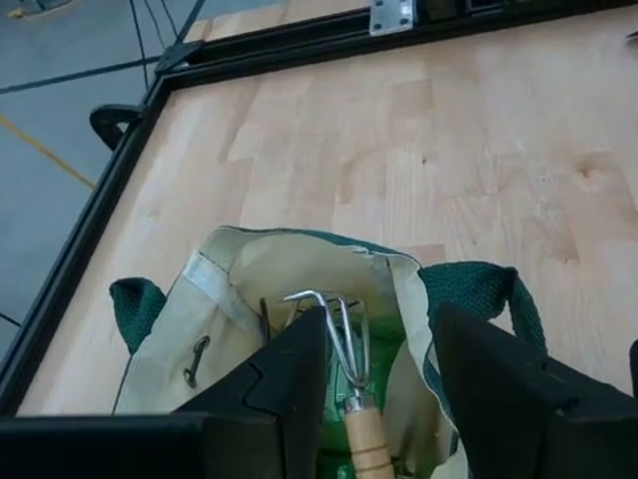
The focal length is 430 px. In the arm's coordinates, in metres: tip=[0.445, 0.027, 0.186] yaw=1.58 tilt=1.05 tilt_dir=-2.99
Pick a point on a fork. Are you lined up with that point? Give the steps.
Fork: pixel (367, 435)
Spot straight below the gripper: (418, 436)
Offset right in the image ~ -0.021 m
Offset up in the image ~ -0.002 m
Image right, in the arm's axes = (cos(yaw), sin(yaw)) = (cos(1.58), sin(1.58)) = (-0.009, 1.000)
Image up, in the arm's axes = (-sin(yaw), cos(yaw)) = (-1.000, -0.009)
Move = offset right * image right + offset up * image up = -0.021 * (-0.009, 1.000) + (-0.002) * (-1.000, -0.009) = (0.002, -0.021) m
New position = tip + move = (0.445, 0.027) + (0.002, -0.021) = (0.447, 0.006) m
Length of the move = sqrt(0.002**2 + (-0.021)**2) = 0.021 m
Lined up (within 0.02 m)? 0.021 >= 0.02, so no
